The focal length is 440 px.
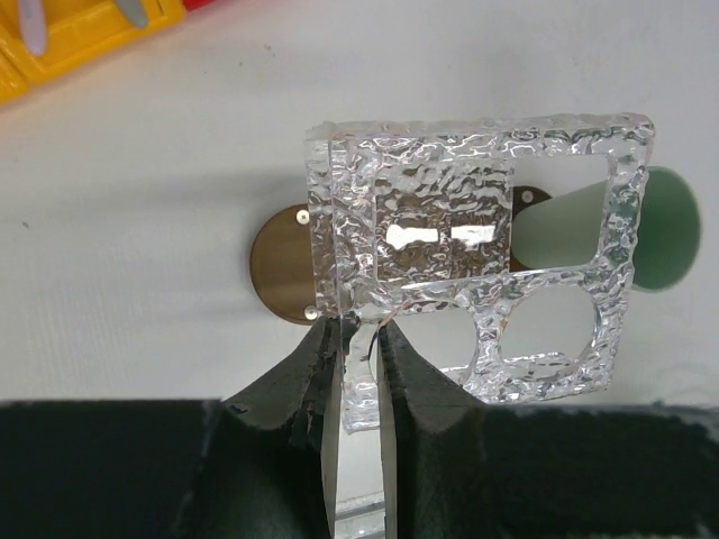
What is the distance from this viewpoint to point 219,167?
1.196 feet

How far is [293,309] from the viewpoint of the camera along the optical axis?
36.0 cm

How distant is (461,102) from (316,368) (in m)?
0.395

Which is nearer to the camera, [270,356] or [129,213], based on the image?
[129,213]

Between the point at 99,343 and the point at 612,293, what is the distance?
35.3 cm

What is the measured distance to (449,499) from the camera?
4.2cm

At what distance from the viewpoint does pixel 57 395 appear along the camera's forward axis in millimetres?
336

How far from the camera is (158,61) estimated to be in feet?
1.144

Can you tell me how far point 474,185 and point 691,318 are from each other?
0.543m

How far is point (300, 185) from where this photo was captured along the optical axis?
0.384 m

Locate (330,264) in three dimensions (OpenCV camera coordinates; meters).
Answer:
(-0.009, -0.003, 0.131)

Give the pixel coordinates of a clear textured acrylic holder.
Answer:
(472, 247)

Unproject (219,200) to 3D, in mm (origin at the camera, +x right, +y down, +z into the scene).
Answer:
(-117, -61, 365)

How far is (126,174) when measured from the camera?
34.5 cm

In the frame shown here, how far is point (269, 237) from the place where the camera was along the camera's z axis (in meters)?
0.351

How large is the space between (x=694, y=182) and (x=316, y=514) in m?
0.618

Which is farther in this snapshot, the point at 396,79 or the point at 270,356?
the point at 396,79
